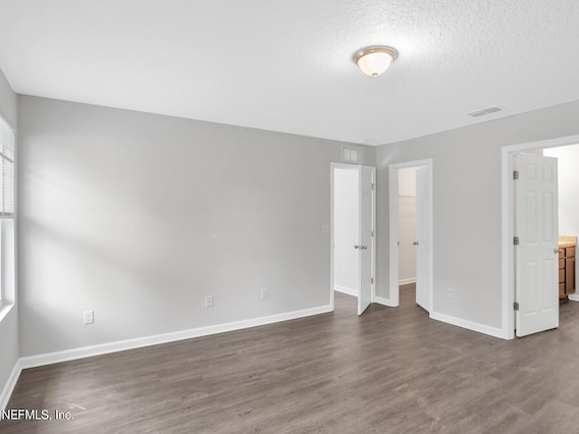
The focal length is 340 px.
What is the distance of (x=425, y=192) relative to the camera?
509 cm

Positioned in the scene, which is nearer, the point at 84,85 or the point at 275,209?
the point at 84,85

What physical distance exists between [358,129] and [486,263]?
2.24m

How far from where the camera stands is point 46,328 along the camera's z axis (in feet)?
10.5

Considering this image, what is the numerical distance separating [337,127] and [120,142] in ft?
8.25

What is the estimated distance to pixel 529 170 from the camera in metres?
4.02

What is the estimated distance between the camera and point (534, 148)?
3.66 meters

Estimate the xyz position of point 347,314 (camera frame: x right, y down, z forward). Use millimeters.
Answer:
(810, 1371, 4849)

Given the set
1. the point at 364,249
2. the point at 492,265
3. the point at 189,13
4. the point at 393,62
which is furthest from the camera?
the point at 364,249

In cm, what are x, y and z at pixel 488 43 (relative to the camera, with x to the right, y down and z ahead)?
(129, -112, 223)

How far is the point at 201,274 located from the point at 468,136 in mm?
3646

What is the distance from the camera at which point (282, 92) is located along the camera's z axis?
3117 millimetres

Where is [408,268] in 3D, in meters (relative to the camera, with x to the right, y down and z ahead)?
(2.38, 1.03, 6.92)

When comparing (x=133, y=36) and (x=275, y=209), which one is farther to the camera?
(x=275, y=209)

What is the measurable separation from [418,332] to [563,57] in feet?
9.94

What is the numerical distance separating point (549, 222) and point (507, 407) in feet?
8.78

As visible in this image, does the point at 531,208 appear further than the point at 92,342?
Yes

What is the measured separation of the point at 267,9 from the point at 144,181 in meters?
2.40

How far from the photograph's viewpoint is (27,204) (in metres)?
3.13

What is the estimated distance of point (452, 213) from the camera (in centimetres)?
445

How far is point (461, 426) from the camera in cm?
227

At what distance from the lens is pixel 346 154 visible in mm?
5161

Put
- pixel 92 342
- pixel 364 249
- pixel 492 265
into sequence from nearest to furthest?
pixel 92 342
pixel 492 265
pixel 364 249
